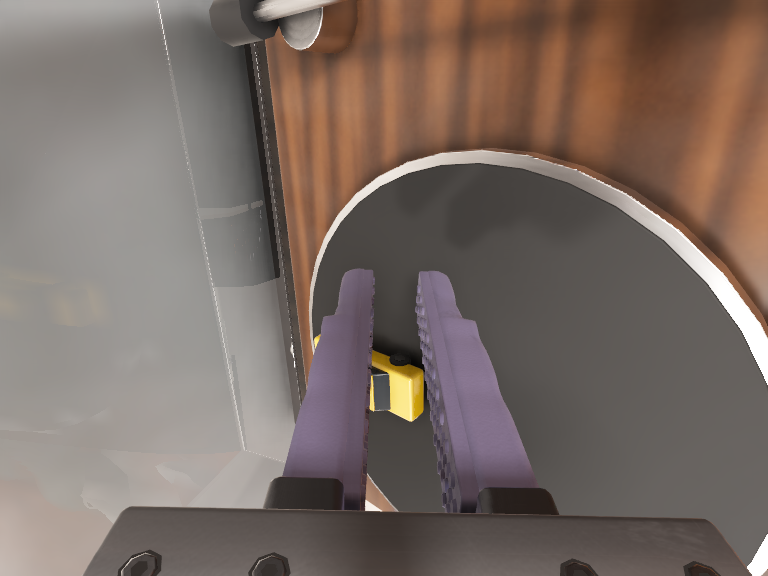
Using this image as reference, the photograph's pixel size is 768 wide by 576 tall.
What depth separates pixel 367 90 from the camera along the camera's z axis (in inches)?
8.52

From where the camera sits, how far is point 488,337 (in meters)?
0.20

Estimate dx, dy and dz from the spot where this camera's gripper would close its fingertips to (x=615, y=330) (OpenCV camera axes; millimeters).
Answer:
(80, 15, -8)

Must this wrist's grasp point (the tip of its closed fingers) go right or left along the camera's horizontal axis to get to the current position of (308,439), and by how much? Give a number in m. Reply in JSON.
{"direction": "left", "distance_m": 0.019}

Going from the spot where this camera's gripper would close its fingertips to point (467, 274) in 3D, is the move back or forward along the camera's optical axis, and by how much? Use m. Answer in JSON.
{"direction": "forward", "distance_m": 0.026}

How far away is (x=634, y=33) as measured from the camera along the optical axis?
0.466 ft

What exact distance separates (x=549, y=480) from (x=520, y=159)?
142mm

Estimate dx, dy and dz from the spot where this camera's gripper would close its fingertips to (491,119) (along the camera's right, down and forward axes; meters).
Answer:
(0.040, -0.070, 0.013)

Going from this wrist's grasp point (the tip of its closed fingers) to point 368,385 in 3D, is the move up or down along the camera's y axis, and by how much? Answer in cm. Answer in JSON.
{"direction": "down", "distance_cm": 2.5}

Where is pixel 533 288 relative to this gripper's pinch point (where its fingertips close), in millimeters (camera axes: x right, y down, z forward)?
(56, -1, 8)

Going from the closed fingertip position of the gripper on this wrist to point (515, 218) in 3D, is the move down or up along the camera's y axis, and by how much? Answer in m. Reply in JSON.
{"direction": "up", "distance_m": 0.028}

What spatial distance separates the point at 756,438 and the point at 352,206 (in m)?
0.19

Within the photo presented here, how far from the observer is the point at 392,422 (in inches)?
10.21

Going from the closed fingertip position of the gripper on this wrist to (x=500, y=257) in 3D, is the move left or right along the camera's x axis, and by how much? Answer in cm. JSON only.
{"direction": "right", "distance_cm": 4.4}

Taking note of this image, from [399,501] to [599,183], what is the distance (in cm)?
22.4

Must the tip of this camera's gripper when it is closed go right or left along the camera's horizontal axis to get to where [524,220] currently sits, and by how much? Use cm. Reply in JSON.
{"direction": "right", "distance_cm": 5.0}

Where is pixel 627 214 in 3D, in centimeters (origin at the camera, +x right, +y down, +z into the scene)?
(8.2, -2.5, 14.7)

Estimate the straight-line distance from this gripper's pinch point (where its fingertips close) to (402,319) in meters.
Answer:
0.06

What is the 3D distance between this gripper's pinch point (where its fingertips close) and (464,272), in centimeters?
4.2

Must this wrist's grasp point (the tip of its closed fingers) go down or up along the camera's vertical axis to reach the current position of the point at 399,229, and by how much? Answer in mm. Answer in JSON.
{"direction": "up", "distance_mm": 29}
